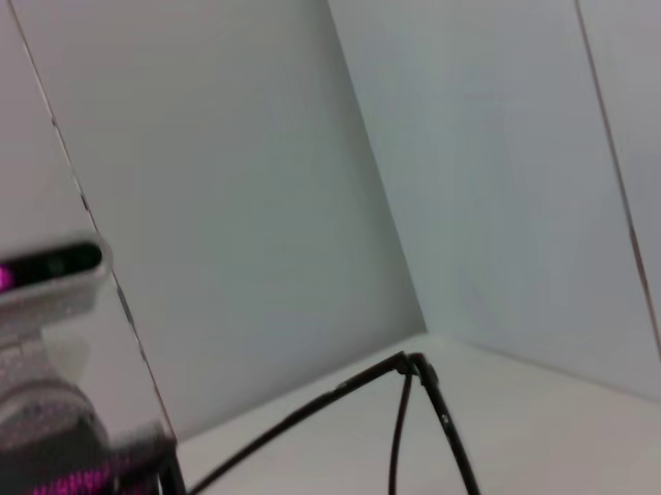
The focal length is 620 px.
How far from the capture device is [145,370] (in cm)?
73.7

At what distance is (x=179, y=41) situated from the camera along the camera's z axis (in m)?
0.73

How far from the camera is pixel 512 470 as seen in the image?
0.53 meters

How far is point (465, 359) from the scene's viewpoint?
78.1 cm

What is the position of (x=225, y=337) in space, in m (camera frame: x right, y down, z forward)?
(-0.139, 0.110, 0.778)

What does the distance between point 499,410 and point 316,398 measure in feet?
0.81

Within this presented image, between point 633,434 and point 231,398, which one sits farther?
point 231,398

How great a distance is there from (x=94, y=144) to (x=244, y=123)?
175 millimetres

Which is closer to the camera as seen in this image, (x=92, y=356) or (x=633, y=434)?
(x=633, y=434)

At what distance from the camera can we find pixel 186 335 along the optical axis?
0.76 metres

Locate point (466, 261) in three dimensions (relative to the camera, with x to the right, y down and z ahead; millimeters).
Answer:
(149, 14, 724)

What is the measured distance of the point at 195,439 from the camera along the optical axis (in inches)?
30.22

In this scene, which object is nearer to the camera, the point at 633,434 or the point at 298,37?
the point at 633,434

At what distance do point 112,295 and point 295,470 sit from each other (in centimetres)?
28.9

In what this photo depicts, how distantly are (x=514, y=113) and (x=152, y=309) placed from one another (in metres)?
0.46

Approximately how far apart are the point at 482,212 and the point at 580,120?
183 millimetres

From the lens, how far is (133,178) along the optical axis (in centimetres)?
71.6

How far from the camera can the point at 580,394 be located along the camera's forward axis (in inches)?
24.23

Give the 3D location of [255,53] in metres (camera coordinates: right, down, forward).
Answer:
(-0.101, -0.242, 0.773)

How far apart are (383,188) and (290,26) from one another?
0.24 metres

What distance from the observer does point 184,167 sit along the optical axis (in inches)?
29.16
